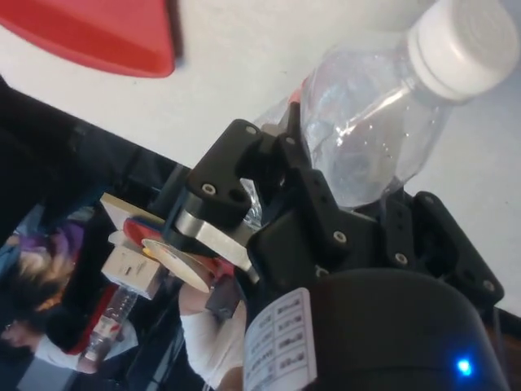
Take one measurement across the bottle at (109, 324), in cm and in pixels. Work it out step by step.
True span ~ 6.5 cm
Endpoints: (99, 319), (119, 330)
Span in pixels = sqrt((119 - 99)**2 + (330 - 319)**2) = 23 px
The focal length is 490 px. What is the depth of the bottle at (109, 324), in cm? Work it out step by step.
Depth = focal length * true span / span in pixels = 490 * 6.5 / 23 = 138.5 cm
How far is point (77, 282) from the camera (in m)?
2.636
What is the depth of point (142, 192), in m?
1.955
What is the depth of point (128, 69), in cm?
46.7
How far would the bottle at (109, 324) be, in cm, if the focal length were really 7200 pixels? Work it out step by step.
Depth = focal length * true span / span in pixels = 7200 * 6.5 / 23 = 2034.8 cm
